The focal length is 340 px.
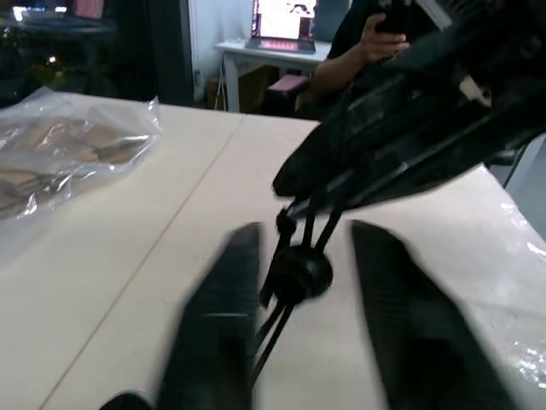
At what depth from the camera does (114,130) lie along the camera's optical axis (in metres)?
0.47

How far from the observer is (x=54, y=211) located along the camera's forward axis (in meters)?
0.34

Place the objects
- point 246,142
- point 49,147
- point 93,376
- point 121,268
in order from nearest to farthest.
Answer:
point 93,376 → point 121,268 → point 49,147 → point 246,142

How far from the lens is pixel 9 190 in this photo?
1.039 ft

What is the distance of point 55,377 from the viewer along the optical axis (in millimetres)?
206

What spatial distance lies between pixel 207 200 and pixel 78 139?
0.19m

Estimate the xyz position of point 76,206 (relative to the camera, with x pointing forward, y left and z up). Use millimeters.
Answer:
(347, 205, 0)

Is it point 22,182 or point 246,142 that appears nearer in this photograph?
point 22,182

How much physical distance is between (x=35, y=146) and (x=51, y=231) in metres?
0.13

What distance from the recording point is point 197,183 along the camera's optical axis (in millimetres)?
402

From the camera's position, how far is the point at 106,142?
427mm

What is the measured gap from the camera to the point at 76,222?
1.068 ft

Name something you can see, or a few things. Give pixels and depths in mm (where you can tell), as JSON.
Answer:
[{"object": "small toggle", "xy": [300, 274], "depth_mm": 103}, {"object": "lit laptop", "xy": [286, 21]}]

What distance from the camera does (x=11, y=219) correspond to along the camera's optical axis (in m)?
0.32

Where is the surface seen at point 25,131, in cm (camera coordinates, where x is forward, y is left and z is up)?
(41.4, 30.9, 9.4)

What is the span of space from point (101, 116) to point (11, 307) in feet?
1.12

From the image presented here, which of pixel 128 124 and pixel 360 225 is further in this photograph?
pixel 128 124

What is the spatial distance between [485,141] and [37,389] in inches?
10.21
